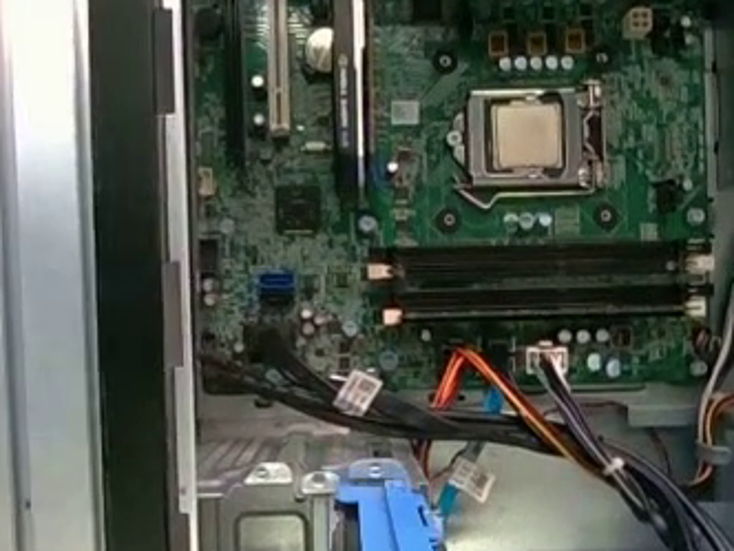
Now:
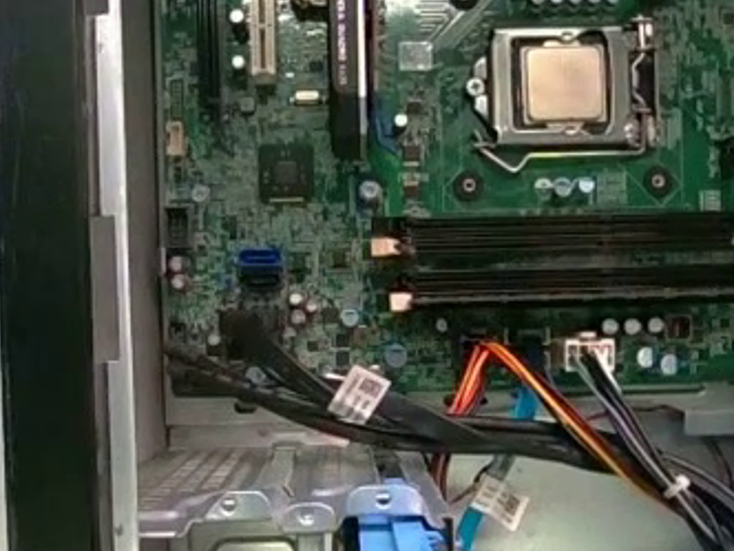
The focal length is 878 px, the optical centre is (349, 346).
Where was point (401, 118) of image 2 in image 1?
[393, 165]
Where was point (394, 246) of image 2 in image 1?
[387, 271]
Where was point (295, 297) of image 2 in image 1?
[305, 312]
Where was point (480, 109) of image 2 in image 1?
[458, 156]
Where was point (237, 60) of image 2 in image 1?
[258, 118]
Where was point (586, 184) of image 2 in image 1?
[546, 218]
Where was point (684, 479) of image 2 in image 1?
[619, 460]
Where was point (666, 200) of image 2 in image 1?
[613, 231]
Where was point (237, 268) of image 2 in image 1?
[257, 289]
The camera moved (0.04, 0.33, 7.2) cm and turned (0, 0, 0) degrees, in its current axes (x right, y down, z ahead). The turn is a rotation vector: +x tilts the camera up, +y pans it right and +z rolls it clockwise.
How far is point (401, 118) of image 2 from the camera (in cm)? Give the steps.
Same point in image 1: (393, 165)
Lens distortion: small
With the camera's turn undone = (393, 165) rotated by (0, 0, 0) degrees = (393, 165)
Disparity in y = 165 - 118 = 47 px
Pixels from centre = 165 - 346 = -181 px
Depth = (focal length * move down - pixels from centre * move ahead) / disparity = (878 * 0.33 - (-181) * 7.2) / 47 = (289.74 - (-1303.2)) / 47 = 1592.94 / 47 = 33.9 cm
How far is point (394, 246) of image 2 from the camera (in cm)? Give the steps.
Same point in image 1: (387, 271)
Lens distortion: small
With the camera's turn undone = (387, 271) rotated by (0, 0, 0) degrees = (387, 271)
Disparity in y = 271 - 246 = 25 px
Pixels from centre = 271 - 346 = -75 px
Depth = (focal length * move down - pixels from centre * move ahead) / disparity = (878 * 0.33 - (-75) * 7.2) / 25 = (289.74 - (-540)) / 25 = 829.74 / 25 = 33.2 cm
